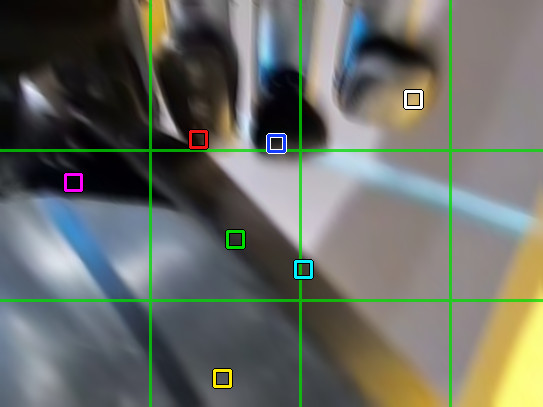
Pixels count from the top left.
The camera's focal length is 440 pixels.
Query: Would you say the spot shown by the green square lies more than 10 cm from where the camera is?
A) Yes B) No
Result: B
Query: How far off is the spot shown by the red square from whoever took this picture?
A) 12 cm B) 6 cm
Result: A
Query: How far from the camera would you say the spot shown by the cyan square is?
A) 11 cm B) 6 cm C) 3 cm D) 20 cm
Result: A
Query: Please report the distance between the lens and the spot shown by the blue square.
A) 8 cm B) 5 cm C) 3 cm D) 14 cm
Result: D
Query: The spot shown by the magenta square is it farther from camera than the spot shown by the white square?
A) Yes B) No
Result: B
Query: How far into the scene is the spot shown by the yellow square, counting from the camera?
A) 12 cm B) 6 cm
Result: A
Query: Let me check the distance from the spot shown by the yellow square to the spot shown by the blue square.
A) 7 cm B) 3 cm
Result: A
